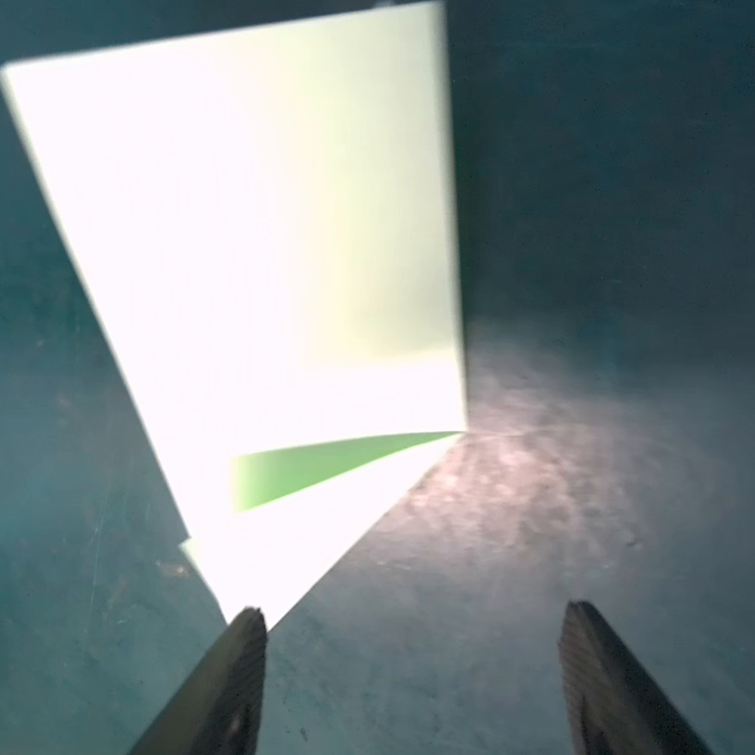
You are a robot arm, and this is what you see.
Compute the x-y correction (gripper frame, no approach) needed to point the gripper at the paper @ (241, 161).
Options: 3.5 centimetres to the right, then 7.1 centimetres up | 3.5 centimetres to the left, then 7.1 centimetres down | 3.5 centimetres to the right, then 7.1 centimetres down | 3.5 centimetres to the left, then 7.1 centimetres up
3.5 centimetres to the left, then 7.1 centimetres up
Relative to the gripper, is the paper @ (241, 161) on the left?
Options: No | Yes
Yes
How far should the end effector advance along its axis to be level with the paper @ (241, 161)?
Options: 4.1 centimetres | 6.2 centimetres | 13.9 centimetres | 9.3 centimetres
6.2 centimetres
